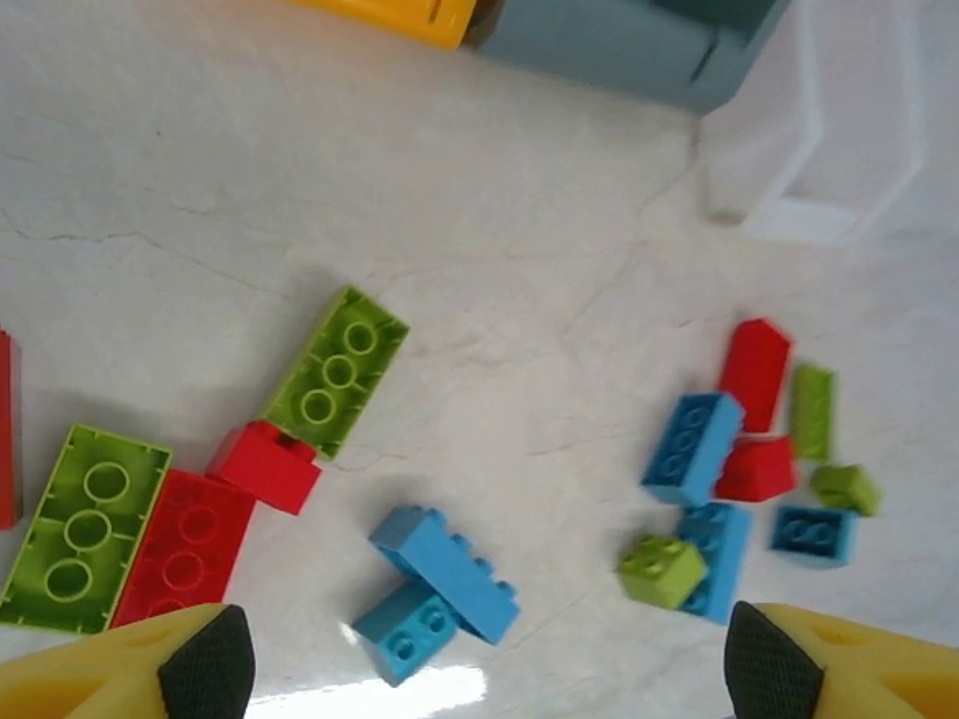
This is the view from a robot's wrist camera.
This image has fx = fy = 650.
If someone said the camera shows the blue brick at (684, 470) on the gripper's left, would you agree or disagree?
Disagree
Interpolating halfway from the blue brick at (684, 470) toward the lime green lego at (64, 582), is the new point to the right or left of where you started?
Left
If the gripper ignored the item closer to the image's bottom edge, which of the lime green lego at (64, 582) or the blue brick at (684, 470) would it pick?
The blue brick
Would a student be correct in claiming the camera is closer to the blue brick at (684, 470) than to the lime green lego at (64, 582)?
No
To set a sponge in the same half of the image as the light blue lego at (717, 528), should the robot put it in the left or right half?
Right
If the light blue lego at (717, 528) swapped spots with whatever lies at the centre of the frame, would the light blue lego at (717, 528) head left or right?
Left
